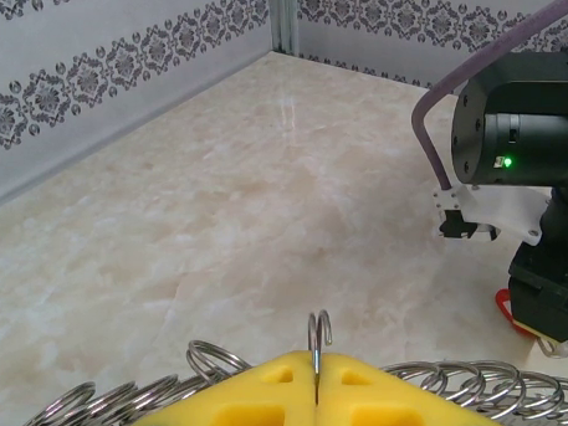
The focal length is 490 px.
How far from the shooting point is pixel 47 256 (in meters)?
0.493

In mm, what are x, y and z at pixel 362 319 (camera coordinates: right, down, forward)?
(66, 89, 408)

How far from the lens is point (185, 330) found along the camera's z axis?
0.413 meters

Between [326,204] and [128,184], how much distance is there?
23.2 centimetres

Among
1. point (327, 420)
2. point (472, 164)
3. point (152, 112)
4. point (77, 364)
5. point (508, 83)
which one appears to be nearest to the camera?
point (327, 420)

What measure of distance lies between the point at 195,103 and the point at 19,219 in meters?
0.298

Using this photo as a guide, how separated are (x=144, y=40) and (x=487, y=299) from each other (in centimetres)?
56.4

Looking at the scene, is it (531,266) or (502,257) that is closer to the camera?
(531,266)

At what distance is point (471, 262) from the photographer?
449 mm

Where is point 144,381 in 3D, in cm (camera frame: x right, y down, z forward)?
(-10.5, 12.8, 38.0)

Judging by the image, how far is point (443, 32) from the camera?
0.746 meters

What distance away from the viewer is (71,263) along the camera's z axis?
483 mm

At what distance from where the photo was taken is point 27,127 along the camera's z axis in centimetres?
60.0

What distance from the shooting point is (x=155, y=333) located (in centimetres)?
41.2

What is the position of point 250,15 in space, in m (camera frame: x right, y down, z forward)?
(-0.058, -0.344, 0.847)

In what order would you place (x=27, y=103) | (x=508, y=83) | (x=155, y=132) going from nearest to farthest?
(x=508, y=83) < (x=27, y=103) < (x=155, y=132)

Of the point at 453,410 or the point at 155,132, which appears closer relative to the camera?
the point at 453,410

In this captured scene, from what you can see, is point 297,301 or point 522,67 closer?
point 522,67

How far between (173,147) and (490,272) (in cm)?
41.1

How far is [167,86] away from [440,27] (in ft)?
1.421

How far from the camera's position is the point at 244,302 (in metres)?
0.432

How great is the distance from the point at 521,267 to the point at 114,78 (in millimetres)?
575

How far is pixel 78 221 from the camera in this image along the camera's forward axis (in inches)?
20.95
